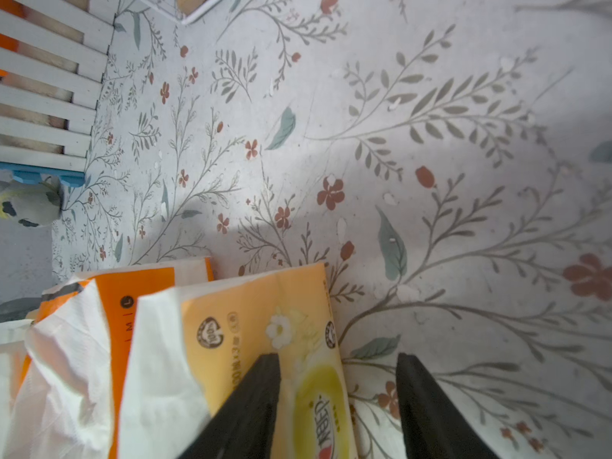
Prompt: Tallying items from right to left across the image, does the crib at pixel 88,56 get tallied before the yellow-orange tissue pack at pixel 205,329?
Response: No.

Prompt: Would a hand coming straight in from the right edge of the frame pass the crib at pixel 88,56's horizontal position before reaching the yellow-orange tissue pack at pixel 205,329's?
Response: No.

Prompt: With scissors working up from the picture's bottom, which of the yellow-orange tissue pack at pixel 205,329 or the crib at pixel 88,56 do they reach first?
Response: The yellow-orange tissue pack.

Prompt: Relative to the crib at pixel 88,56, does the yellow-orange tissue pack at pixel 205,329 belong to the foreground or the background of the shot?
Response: The foreground.

